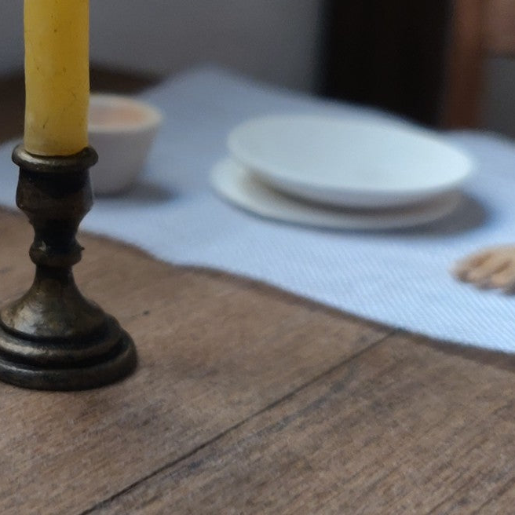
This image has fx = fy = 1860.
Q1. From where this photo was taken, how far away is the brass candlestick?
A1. About 0.13 meters

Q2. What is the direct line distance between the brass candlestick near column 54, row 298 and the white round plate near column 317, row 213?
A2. About 0.03 meters

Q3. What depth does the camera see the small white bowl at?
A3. About 0.16 meters

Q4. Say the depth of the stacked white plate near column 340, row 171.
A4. About 0.17 meters

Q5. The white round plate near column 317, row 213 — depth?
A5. About 0.16 meters

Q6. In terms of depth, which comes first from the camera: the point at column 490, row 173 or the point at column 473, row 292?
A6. The point at column 473, row 292

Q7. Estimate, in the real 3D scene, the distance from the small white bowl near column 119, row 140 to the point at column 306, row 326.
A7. About 0.03 meters

